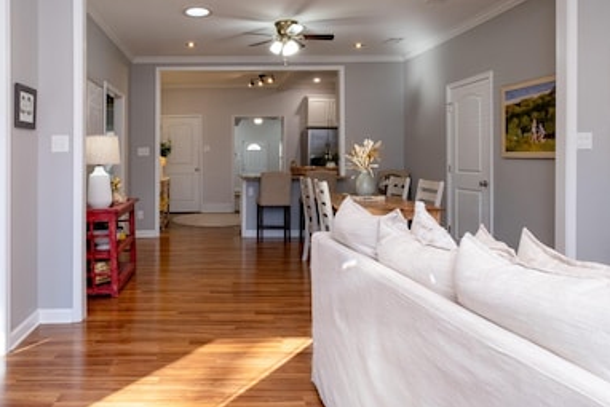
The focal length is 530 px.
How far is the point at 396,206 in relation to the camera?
446cm

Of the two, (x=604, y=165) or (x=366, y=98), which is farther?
(x=366, y=98)

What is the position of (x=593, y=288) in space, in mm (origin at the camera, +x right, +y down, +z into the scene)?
(512, 151, 996)

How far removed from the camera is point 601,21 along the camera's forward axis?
375cm

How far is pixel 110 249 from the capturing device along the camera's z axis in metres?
3.99

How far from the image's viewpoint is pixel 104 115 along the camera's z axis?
5.75 metres

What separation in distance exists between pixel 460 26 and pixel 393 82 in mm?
1779

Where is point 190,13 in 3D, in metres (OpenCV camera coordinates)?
(-1.14, -1.88, 5.13)

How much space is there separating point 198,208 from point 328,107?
373 cm

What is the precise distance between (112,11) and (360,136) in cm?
379

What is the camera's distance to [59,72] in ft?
11.1

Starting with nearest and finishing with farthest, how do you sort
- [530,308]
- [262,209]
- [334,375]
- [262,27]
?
[530,308]
[334,375]
[262,27]
[262,209]

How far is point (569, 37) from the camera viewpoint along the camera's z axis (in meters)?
3.73

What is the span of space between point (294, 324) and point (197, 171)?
820 centimetres

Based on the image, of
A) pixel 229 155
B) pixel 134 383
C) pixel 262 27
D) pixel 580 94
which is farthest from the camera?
pixel 229 155

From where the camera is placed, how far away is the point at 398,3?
5.11 meters

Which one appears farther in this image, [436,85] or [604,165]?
[436,85]

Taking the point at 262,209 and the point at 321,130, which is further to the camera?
the point at 321,130

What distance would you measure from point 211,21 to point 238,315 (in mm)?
3303

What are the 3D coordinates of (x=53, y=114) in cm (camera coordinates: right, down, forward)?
(-168, -60, 337)

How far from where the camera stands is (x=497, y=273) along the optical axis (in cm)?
121

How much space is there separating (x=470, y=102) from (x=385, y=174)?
191 cm

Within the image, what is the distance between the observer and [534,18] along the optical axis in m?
4.74
